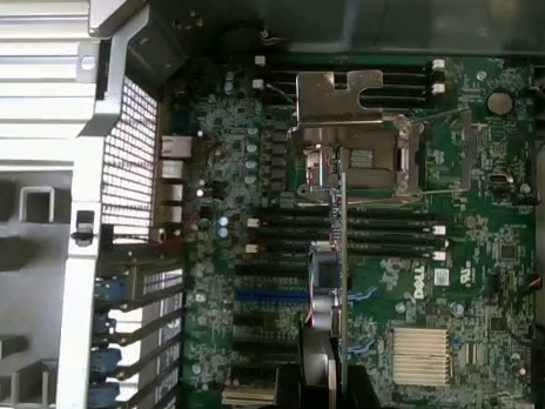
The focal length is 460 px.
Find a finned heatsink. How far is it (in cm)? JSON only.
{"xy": [425, 355], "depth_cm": 36.9}
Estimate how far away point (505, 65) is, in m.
0.39
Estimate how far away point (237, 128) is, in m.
0.40
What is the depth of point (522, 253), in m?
0.37
